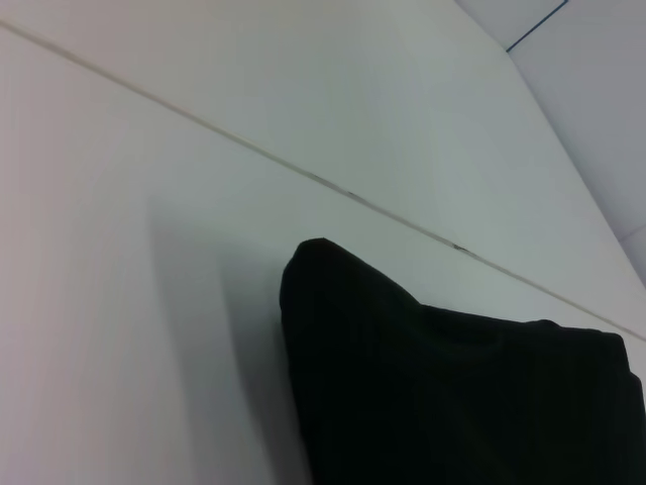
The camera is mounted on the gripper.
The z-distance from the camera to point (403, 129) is 47.4 centimeters.
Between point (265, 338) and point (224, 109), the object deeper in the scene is point (224, 109).
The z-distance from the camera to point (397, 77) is 53.4 centimeters.
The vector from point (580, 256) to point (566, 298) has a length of 12.6 centimeters.
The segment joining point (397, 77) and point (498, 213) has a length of 14.6 centimeters.
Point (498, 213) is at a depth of 52.3 centimeters.
